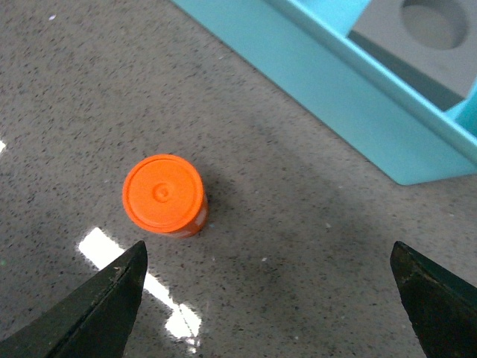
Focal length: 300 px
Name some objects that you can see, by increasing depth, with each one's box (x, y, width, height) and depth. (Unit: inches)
1. orange cylinder: [122, 154, 86, 84], 6.5 in
2. light blue plastic bin: [173, 0, 304, 185], 7.9 in
3. gray block with hole: [349, 0, 128, 110], 8.2 in

